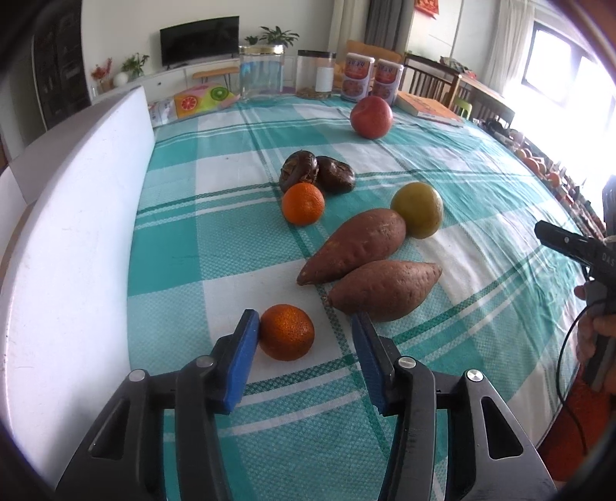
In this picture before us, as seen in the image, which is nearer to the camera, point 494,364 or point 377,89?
point 494,364

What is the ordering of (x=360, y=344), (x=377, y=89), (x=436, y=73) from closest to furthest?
(x=360, y=344) → (x=377, y=89) → (x=436, y=73)

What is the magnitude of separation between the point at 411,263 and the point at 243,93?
1.483ft

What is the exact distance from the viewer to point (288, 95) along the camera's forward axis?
0.440 m

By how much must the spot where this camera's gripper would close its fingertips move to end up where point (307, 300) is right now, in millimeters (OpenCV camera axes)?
(2, -4, 26)

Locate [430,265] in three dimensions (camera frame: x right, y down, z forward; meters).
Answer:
(0.088, 0.007, 0.150)

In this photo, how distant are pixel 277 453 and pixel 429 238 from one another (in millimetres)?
212

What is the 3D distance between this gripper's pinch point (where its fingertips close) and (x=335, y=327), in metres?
0.028

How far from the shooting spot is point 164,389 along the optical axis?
0.062 metres

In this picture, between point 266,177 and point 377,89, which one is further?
point 377,89

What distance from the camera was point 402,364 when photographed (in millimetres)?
71

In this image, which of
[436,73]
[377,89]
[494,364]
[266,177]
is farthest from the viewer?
[436,73]

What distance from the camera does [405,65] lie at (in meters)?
1.649

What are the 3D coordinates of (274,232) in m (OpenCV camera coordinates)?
(-0.025, -0.018, 0.191)

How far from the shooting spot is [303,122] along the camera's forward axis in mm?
343

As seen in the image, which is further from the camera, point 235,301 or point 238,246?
point 238,246

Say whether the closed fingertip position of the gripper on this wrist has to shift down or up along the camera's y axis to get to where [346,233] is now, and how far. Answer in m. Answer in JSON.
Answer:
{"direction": "up", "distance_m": 0.049}

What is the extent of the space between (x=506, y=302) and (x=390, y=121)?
283 millimetres

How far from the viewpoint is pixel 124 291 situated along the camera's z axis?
0.137m

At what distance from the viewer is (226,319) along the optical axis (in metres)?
0.142

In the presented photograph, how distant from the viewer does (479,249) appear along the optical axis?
20.3cm

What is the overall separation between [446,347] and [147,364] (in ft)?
0.666

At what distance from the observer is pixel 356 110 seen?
11.85 inches

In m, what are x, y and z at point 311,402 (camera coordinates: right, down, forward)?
(0.004, 0.084, 0.117)

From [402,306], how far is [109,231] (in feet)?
0.673

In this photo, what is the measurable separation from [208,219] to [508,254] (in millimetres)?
327

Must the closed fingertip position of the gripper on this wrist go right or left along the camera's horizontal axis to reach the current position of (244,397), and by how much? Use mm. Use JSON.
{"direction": "left", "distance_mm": 34}
